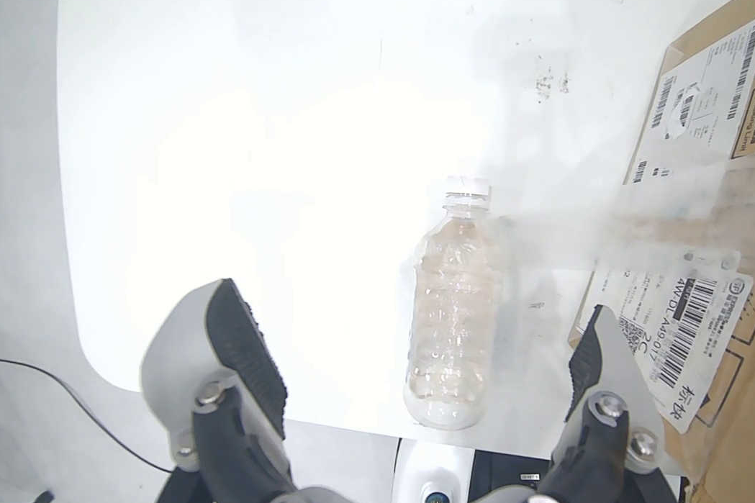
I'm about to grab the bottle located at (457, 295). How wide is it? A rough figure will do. 6 cm
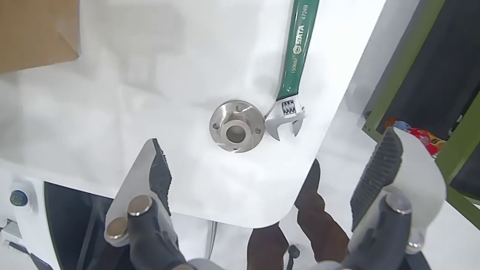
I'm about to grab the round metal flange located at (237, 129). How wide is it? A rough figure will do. 6 cm
